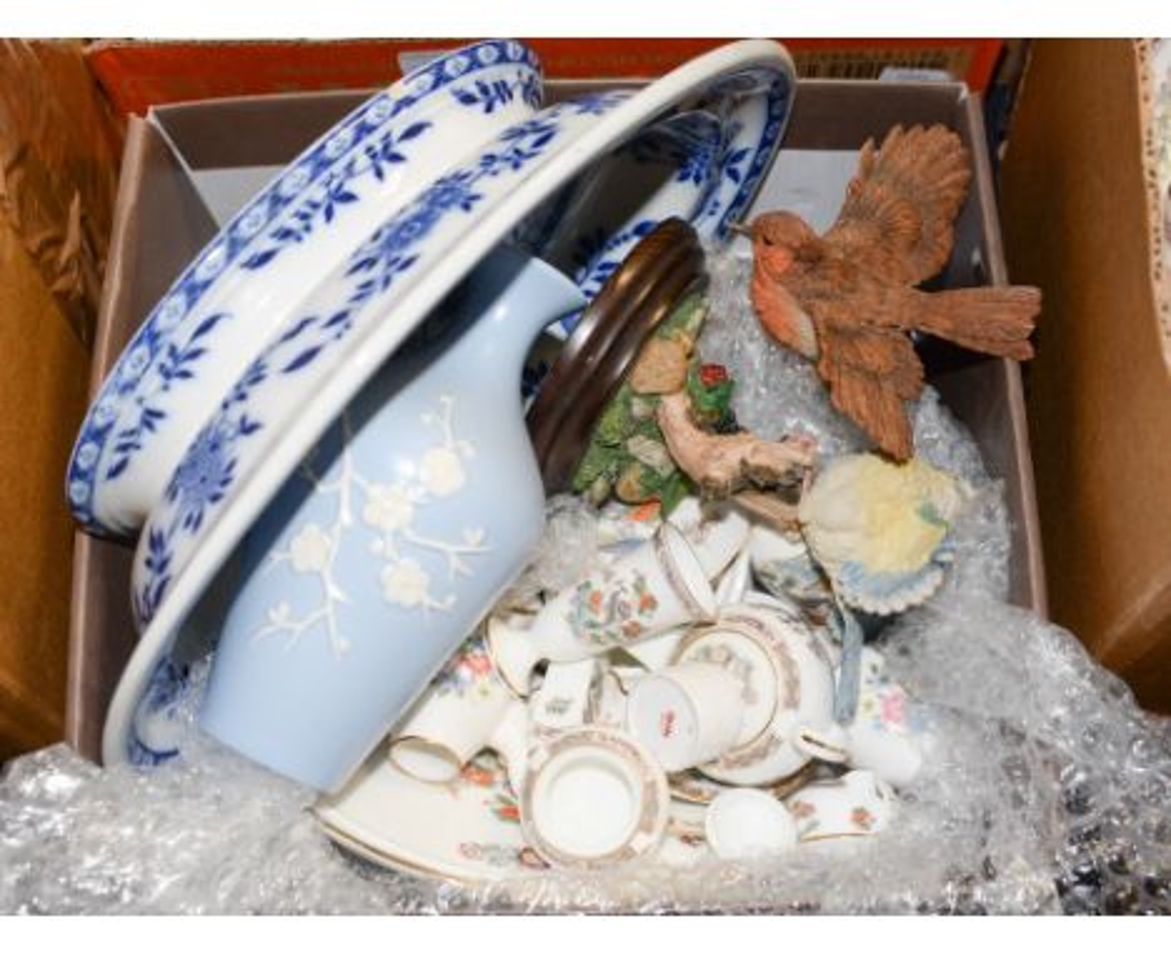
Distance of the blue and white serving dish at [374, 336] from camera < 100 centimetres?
yes
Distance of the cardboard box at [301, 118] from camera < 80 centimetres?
no
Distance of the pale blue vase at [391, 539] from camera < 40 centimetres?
no
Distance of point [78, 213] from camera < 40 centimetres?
no
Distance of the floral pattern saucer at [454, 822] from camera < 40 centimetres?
no
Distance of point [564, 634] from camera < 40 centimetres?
no
